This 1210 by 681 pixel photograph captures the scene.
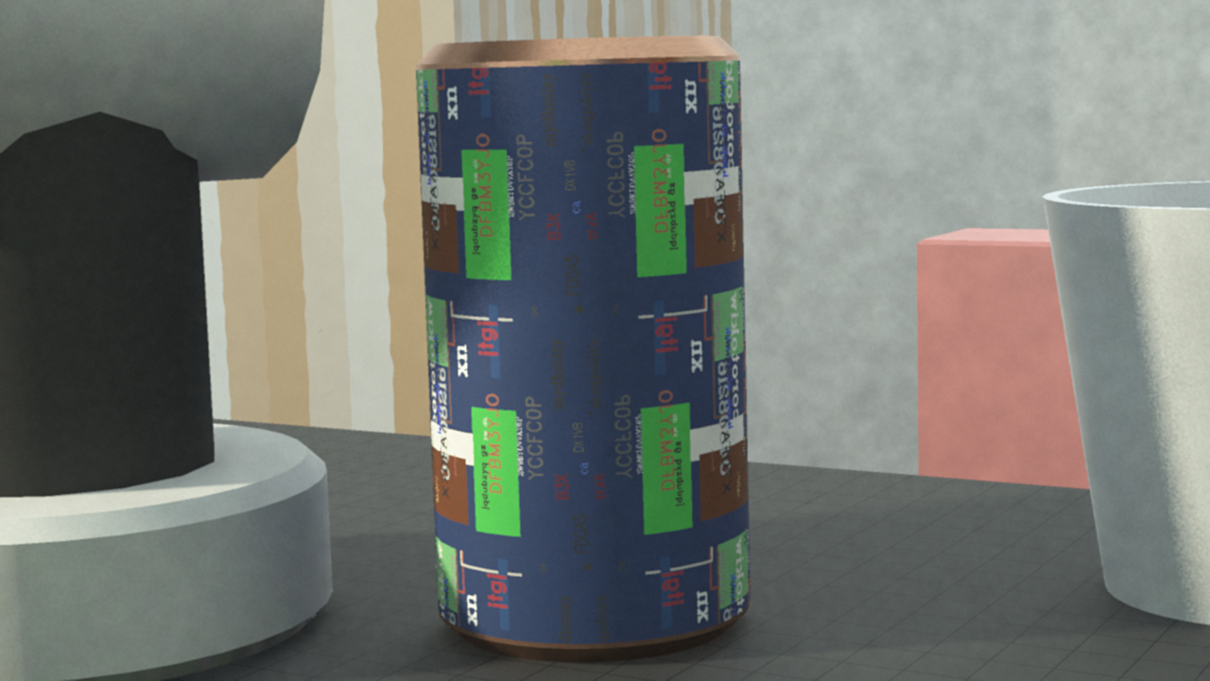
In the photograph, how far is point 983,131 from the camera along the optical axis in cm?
360.7

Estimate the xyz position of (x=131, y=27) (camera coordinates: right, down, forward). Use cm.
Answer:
(-9.2, -6.1, 38.4)

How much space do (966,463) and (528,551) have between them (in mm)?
1518

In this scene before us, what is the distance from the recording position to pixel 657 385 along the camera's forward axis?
1.258 ft

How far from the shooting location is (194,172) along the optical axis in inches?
16.36

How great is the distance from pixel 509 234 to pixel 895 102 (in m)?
3.299

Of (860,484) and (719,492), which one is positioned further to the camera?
(860,484)

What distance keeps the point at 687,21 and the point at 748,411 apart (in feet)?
5.498

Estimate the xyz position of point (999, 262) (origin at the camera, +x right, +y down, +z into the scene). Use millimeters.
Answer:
(362, -72, 1820)

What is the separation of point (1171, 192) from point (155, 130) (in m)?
0.231

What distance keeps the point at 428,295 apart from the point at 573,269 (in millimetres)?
39

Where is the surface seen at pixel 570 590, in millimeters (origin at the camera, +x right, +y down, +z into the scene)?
(-7, 49, 386)

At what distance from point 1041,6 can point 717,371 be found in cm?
332.7

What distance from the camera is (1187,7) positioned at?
3564 mm

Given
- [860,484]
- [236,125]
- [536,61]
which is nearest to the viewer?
[536,61]

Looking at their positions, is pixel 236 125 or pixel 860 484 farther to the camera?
pixel 860 484

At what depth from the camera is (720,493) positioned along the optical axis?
0.396 m

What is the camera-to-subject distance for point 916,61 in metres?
3.595

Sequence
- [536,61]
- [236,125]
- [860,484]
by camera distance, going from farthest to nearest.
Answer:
1. [860,484]
2. [236,125]
3. [536,61]

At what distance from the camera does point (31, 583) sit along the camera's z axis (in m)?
0.373

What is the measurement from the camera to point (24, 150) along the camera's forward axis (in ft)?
1.264

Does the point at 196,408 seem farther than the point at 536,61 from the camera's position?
Yes

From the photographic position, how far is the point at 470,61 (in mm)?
379
